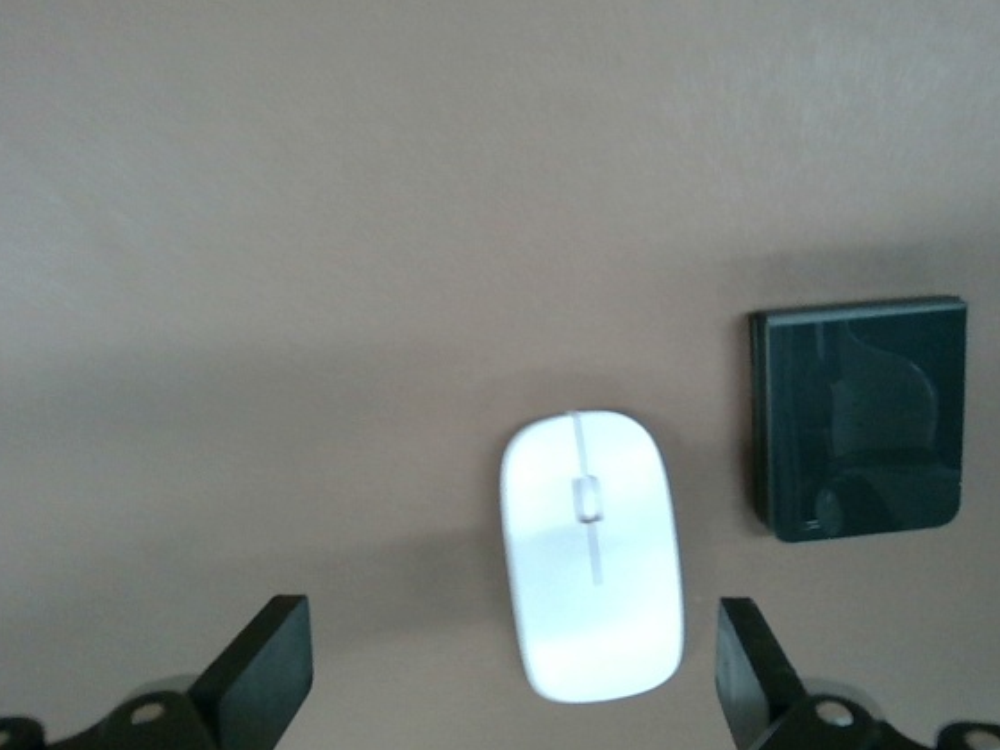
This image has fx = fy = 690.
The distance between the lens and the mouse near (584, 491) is twenty-three centimetres.
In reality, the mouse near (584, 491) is six centimetres wide.
